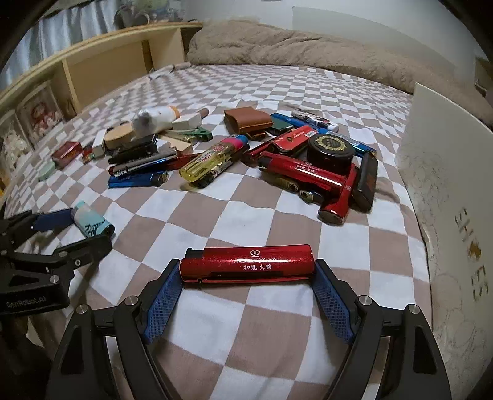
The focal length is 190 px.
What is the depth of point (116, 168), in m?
0.17
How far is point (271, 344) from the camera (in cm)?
8.0
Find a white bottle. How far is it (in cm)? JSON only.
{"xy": [149, 121], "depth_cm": 20.1}
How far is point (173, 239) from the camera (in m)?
0.13
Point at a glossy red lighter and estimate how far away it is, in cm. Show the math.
Location: (276, 263)
Endpoints: (246, 247), (247, 282)
Apparent size = √((247 − 246)² + (282 − 247)²) = 35 px
Actual size ≈ 2.1 cm
Depth = focal length × actual size / apparent size = 190 × 2.1 / 35 = 11.4 cm
